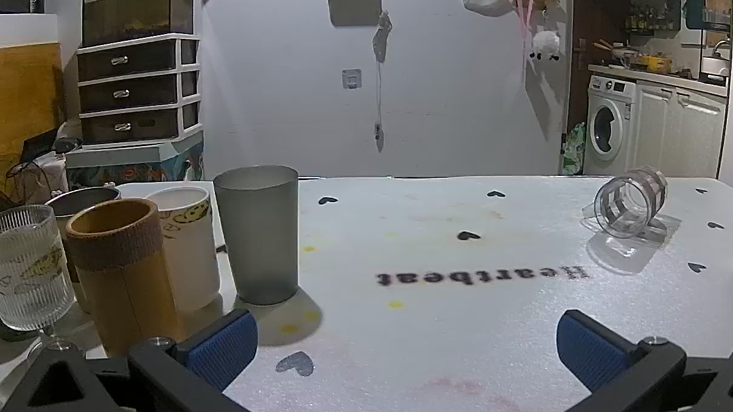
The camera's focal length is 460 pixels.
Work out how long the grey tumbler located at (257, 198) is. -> 12.1 centimeters.
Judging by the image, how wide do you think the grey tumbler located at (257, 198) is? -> 6.4 centimeters.
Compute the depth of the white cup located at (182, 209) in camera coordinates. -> 32.3 centimeters.
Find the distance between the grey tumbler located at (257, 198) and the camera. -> 34.6 centimeters.
